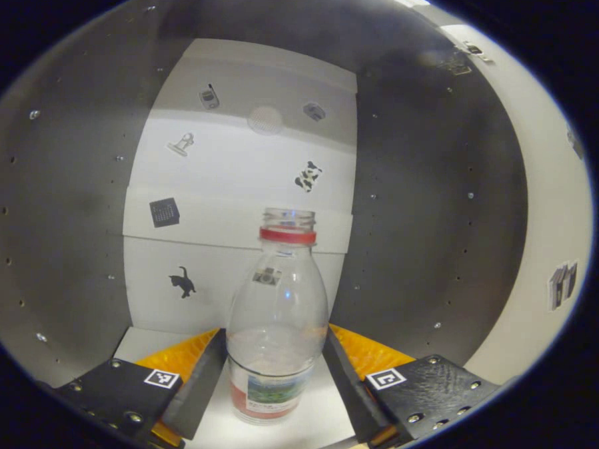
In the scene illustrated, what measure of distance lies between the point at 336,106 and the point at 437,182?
266 mm

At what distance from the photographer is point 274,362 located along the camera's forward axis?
99mm

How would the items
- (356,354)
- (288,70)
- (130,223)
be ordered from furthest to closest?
(288,70)
(130,223)
(356,354)

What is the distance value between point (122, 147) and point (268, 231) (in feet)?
0.784

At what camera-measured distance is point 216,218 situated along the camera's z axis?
283mm

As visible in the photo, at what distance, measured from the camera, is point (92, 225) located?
0.462ft

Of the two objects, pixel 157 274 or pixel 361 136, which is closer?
pixel 157 274

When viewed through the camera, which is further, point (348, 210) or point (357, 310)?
point (348, 210)

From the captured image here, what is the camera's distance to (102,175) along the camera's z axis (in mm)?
146

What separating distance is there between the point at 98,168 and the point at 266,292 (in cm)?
21.4

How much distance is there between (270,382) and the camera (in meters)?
0.098

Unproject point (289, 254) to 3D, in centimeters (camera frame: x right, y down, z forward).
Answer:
(-0.5, 1.8, 11.1)

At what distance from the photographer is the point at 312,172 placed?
1.116 feet

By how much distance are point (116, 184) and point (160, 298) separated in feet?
0.662

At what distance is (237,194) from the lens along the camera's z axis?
0.965ft

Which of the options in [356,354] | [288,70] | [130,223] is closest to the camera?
[356,354]

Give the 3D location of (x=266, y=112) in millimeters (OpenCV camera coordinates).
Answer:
(-50, -210, 304)

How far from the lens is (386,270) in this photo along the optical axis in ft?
0.927

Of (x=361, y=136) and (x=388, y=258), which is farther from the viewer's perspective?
(x=361, y=136)

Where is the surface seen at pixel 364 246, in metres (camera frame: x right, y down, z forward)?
(0.107, 0.040, 0.335)

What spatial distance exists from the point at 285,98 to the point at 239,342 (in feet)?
1.292

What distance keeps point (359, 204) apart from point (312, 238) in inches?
10.67

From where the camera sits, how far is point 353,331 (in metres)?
0.313
